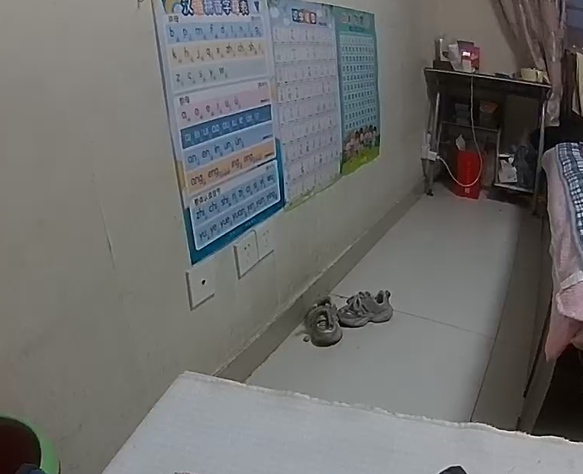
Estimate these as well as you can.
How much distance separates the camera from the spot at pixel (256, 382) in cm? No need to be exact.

121 centimeters

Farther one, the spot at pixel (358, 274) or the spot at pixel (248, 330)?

the spot at pixel (358, 274)

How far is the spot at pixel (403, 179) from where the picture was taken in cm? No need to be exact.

229 centimeters

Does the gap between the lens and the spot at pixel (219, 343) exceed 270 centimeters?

no

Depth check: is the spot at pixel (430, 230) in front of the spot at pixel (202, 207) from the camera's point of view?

no

